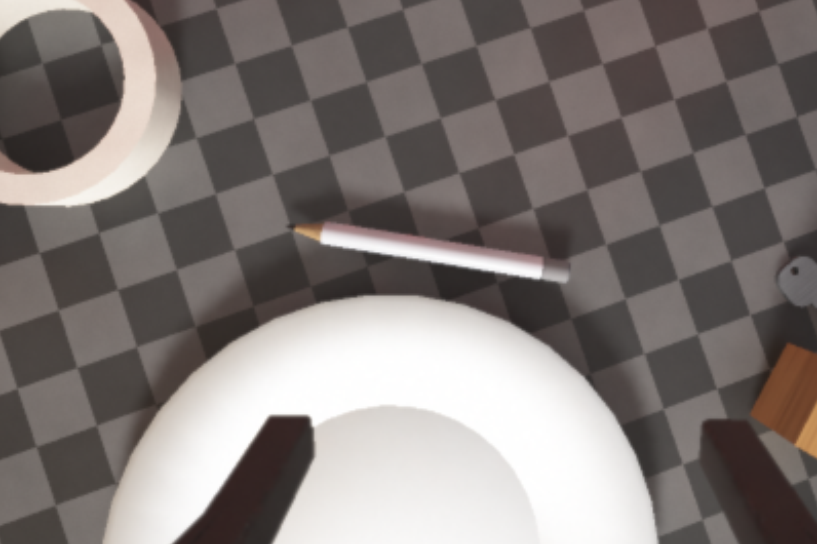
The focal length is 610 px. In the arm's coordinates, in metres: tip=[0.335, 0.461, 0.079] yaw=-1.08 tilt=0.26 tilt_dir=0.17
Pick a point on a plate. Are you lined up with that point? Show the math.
Plate: pixel (401, 454)
Going straight down, the gripper lands at: (477, 313)
Gap right in the picture ~ -0.033 m
Gap up in the picture ~ -0.063 m
Picture right, in the arm's axes = (cos(yaw), sin(yaw)) = (cos(-1.08), sin(-1.08)) = (0.471, -0.882)
Picture up, in the arm's axes = (-sin(yaw), cos(yaw)) = (0.882, 0.471)
Move = gap right * picture right + gap up * picture up = -0.033 * (0.471, -0.882) + (-0.063) * (0.882, 0.471) = (-0.071, -0.001) m
New position = tip + move = (0.335, 0.461) + (-0.071, -0.001) = (0.264, 0.460) m
Distance to move = sqrt((-0.071)**2 + (-0.001)**2) = 0.071 m
Lined up (within 0.02 m)? 0.071 >= 0.02, so no
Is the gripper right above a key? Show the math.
Key: pixel (807, 288)
Going straight down, the gripper lands at: (477, 313)
Gap right in the picture ~ 0.154 m
Gap up in the picture ~ 0.007 m
Picture right, in the arm's axes = (cos(yaw), sin(yaw)) = (cos(-1.08), sin(-1.08)) = (0.471, -0.882)
Picture up, in the arm's axes = (-sin(yaw), cos(yaw)) = (0.882, 0.471)
Move = gap right * picture right + gap up * picture up = 0.154 * (0.471, -0.882) + 0.007 * (0.882, 0.471) = (0.079, -0.133) m
New position = tip + move = (0.335, 0.461) + (0.079, -0.133) = (0.414, 0.328) m
Distance to move = sqrt(0.079**2 + (-0.133)**2) = 0.155 m
Lined up (within 0.02 m)? 0.155 >= 0.02, so no
